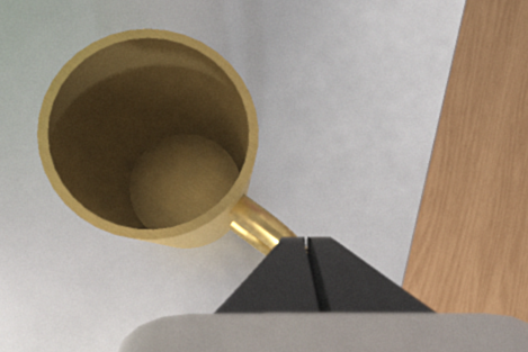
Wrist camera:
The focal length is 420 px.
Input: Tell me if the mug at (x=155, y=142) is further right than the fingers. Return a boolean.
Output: False
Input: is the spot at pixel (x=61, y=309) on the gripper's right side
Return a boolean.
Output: False
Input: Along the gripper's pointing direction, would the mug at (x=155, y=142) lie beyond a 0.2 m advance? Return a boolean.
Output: False
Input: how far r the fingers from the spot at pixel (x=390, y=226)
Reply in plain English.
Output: The Euclidean distance from the gripper fingertips to the spot at pixel (x=390, y=226) is 0.13 m.
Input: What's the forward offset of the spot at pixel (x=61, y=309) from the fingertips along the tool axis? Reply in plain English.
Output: The approach depth from the fingertips to the spot at pixel (x=61, y=309) is about 0.06 m.
